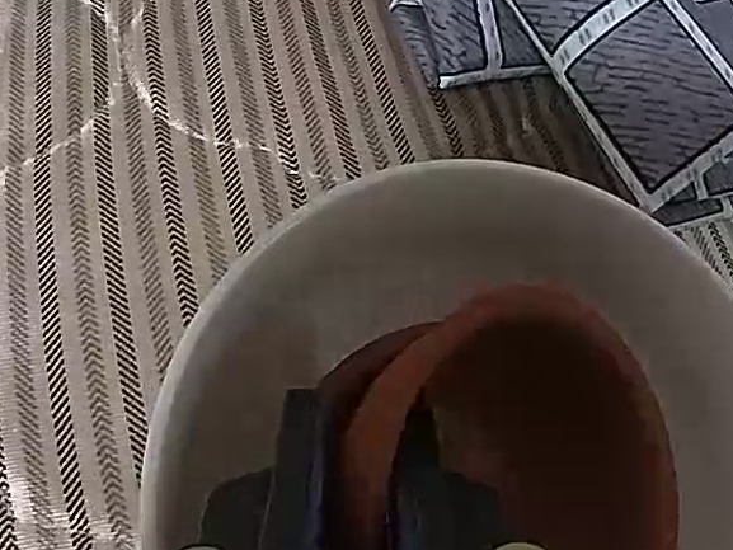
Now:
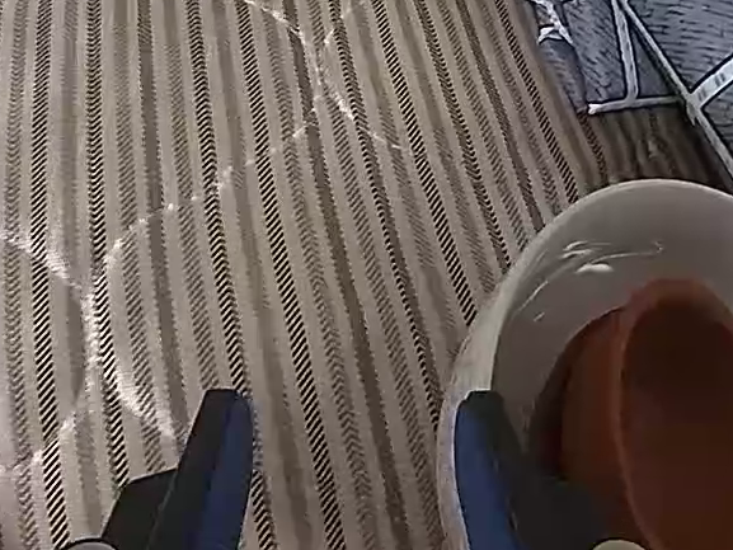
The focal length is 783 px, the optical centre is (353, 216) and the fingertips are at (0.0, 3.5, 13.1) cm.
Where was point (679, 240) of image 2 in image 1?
[496, 229]
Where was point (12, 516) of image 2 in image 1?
out of view
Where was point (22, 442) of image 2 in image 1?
out of view
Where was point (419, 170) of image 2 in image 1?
[223, 162]
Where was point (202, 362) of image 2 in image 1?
out of view
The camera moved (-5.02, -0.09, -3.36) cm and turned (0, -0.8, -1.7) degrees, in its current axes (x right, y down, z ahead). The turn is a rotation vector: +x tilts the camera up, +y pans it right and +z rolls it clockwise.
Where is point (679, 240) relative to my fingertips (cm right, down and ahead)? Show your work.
Same point in image 1: (496, 229)
Lens distortion: too large to triangulate
Depth ≈ 17.7 cm
Right of the camera ≈ 7.8 cm
Down from the camera ≈ 0.6 cm
From the fingertips = (right, down, depth) − fingertips = (7.8, 0.6, 17.7) − (0.0, 3.5, 13.1) = (7.8, -2.9, 4.6) cm
Between the fingers? no
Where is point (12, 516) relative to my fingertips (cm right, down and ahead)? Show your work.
Same point in image 1: out of view, so can't triangulate
Depth ≈ 15.9 cm
Right of the camera ≈ -7.9 cm
Down from the camera ≈ 6.9 cm
From the fingertips = (right, down, depth) − fingertips = (-7.9, 6.9, 15.9) − (0.0, 3.5, 13.1) = (-7.9, 3.4, 2.8) cm
Between the fingers? no
